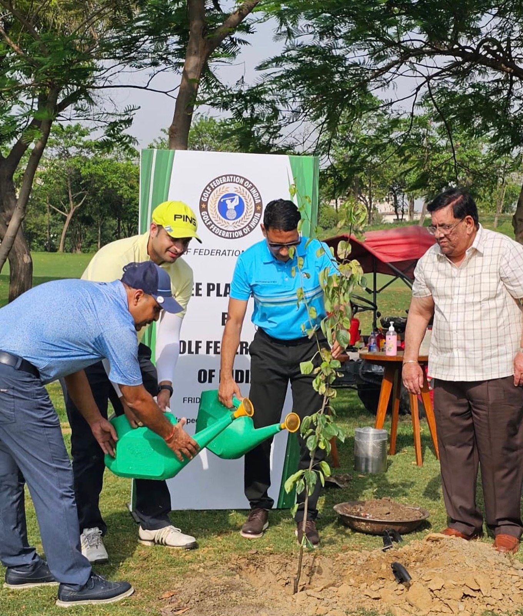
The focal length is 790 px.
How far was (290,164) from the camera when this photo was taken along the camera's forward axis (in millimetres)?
5293

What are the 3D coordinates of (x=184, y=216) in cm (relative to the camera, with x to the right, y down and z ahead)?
(-41, -49, 422)

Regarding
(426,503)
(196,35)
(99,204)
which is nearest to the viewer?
(426,503)

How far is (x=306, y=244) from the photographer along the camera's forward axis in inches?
156

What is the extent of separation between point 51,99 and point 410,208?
38.1 metres

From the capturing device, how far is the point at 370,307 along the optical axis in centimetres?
1055

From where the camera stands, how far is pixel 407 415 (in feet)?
30.0

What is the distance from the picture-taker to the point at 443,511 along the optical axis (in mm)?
5359

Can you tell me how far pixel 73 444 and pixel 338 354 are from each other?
1.54m

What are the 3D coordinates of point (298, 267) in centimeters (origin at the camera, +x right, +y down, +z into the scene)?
(20, -22, 423)

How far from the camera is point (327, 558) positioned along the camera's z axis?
14.2ft

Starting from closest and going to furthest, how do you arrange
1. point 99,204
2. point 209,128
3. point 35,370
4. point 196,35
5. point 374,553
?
point 35,370 < point 374,553 < point 196,35 < point 209,128 < point 99,204

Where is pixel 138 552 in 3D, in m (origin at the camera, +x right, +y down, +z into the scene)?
(-0.70, 1.39, 4.47)

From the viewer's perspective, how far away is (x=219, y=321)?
528 centimetres

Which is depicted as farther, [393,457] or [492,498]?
[393,457]

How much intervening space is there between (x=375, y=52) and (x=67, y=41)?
116 inches

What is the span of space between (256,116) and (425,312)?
3742mm

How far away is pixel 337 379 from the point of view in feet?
29.2

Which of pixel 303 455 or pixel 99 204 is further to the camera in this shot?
pixel 99 204

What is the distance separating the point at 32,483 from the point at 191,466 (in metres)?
1.86

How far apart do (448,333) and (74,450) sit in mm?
2221

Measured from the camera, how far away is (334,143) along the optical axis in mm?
8422

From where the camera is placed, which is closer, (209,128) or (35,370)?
(35,370)
